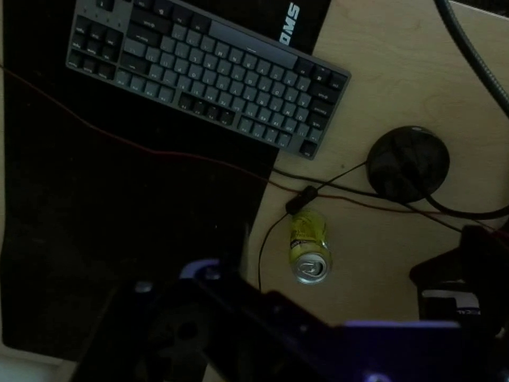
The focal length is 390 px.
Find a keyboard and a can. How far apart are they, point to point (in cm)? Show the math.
Keyboard: pixel (157, 46), depth: about 50.0 cm
Can: pixel (310, 253), depth: about 53.0 cm
Gap across the image: about 33.6 cm
Depth gap = 53.0 - 50.0 = 3.0 cm
Total distance = sqrt(gap across the image^2 + depth gap^2) = sqrt(33.6^2 + 3.0^2) = 33.7 cm
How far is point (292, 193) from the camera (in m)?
0.63
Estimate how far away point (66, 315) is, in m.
0.74
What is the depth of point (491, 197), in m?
0.62
